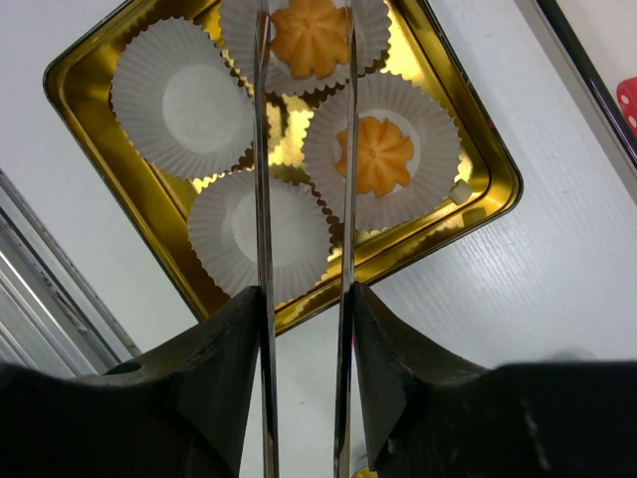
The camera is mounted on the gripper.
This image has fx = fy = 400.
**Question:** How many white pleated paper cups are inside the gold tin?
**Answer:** Four paper cups.

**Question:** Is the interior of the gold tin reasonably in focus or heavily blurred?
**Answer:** Reasonably in focus.

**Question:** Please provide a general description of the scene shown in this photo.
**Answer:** An open gold tin holding white pleated paper cups rests on a pale surface, and some of the cups contain orange, flower-shaped cookies. A gripper with black parts and long, thin metallic fingers extends over the tin from the bottom of the view. Metallic rails are visible at the left, and part of a red object with light dots appears at the right edge.

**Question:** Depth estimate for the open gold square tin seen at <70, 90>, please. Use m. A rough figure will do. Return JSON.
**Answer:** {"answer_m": 0.20}

